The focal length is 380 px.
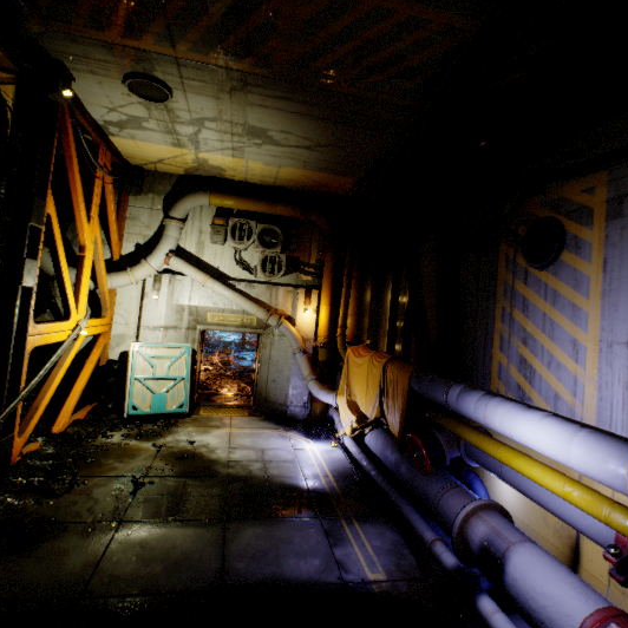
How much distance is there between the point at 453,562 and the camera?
198 inches

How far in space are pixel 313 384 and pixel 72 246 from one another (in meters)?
8.05

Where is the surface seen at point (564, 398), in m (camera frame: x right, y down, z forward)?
(3.56, 1.18, 5.40)

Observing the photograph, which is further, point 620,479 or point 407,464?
point 407,464

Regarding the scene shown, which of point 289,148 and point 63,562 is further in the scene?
point 289,148

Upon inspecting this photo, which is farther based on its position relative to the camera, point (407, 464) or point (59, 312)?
point (59, 312)

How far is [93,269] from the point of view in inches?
437

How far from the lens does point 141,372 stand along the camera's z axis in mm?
10496

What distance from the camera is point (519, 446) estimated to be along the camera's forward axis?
20.3 feet

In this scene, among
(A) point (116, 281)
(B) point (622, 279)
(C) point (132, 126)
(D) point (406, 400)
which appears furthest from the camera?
(A) point (116, 281)

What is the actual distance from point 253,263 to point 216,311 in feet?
6.13

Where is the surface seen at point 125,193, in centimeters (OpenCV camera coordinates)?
(-556, -360, 1103)

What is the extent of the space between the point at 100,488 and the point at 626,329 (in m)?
8.24

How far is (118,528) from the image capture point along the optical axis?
565 cm

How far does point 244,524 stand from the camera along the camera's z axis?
6.02m

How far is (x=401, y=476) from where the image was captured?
7.34 metres

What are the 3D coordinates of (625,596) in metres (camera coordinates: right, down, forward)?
(3.55, 3.21, 4.49)

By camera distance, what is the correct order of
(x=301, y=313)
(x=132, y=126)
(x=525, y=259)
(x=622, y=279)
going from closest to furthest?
(x=622, y=279) → (x=525, y=259) → (x=132, y=126) → (x=301, y=313)

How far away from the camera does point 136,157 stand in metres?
10.3

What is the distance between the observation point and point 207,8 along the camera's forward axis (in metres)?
4.73

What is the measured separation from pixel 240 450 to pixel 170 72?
25.5ft

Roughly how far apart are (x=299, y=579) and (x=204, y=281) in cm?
807

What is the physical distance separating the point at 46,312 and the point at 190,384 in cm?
453
